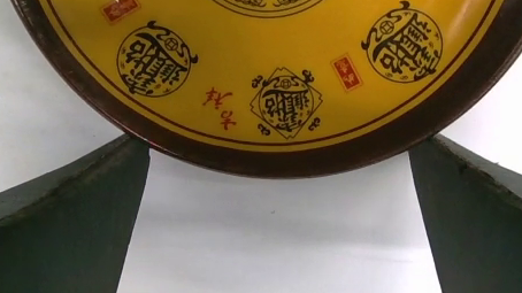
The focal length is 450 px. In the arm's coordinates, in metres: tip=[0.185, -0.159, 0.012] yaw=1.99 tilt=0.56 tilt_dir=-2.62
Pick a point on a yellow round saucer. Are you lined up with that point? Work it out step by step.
Yellow round saucer: at (298, 53)
Spot straight below the gripper: (277, 138)
Offset right in the picture ≈ 0.007 m
Offset up in the picture ≈ 0.030 m
Picture right, in the arm's axes = (cos(yaw), sin(yaw)) = (cos(1.99), sin(1.99)) = (-0.407, 0.913)
Picture up, in the arm's axes = (-sin(yaw), cos(yaw)) = (-0.913, -0.407)
Move = offset right × picture right + offset up × picture up = 0.007 × (-0.407, 0.913) + 0.030 × (-0.913, -0.407) = (-0.030, -0.006) m
New position = tip + move = (0.185, -0.159) + (-0.030, -0.006) = (0.155, -0.165) m
Length of the move = √((-0.030)² + (-0.006)²) = 0.031 m
Lined up (within 0.02 m)? 0.031 ≥ 0.02, so no
